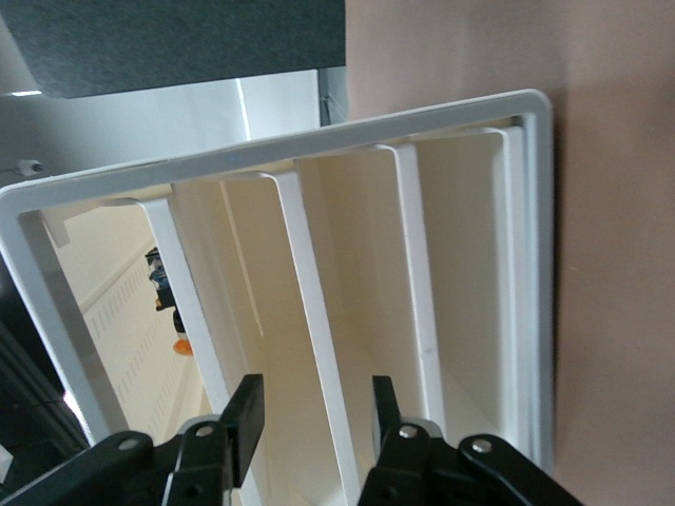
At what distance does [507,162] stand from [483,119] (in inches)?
1.34

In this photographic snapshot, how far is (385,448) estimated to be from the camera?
0.364 ft

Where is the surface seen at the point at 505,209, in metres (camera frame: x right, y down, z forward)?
(0.105, -0.031, 0.259)

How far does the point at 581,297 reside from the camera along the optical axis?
0.25 metres

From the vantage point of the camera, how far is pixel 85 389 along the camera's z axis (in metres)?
0.22

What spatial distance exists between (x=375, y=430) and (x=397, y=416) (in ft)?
0.04

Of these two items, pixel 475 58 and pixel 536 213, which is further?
pixel 475 58

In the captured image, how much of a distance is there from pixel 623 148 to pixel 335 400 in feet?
0.69

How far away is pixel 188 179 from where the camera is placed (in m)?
0.20

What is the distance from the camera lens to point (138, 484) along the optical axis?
10.5 centimetres

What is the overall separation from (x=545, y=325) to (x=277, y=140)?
8.23 inches

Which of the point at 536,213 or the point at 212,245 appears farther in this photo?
the point at 212,245

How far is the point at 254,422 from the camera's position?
0.502 feet

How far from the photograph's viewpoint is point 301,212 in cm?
21.8

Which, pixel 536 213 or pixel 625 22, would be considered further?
pixel 536 213

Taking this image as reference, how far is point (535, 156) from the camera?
235 millimetres

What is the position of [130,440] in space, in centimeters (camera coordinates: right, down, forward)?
(-5.8, 5.1, 11.2)
